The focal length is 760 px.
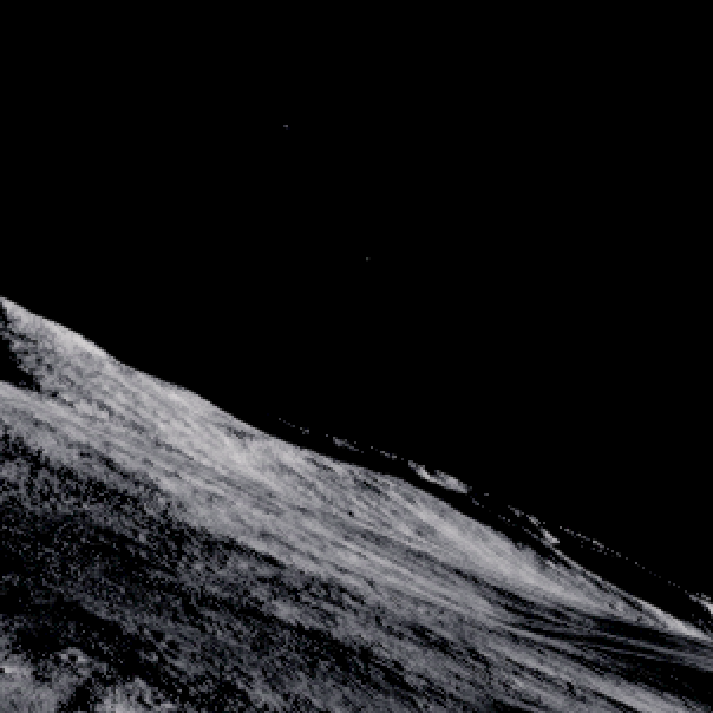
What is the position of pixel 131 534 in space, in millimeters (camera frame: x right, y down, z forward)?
(-18671, 15122, 58841)

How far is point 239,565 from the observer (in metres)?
59.8

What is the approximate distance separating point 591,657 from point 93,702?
211ft

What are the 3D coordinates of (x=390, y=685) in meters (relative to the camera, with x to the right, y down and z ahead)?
(1.56, 15.62, 33.38)

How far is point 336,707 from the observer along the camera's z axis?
87.8 ft

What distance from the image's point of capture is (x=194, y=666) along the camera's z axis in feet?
88.1

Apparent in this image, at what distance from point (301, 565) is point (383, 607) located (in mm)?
14866

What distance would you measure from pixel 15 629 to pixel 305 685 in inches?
458

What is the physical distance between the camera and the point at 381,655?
132ft

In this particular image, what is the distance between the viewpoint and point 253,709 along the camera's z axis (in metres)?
23.3

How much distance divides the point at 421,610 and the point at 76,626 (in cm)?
4614

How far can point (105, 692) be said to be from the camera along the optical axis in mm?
20365

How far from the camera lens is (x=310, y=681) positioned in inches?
1174

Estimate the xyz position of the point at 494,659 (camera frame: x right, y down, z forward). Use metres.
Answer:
(9.60, 21.84, 51.53)

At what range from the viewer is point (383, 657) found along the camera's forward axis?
39891 millimetres

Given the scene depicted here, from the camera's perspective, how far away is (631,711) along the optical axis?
1893 inches

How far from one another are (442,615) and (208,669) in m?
47.8

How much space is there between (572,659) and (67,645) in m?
54.0
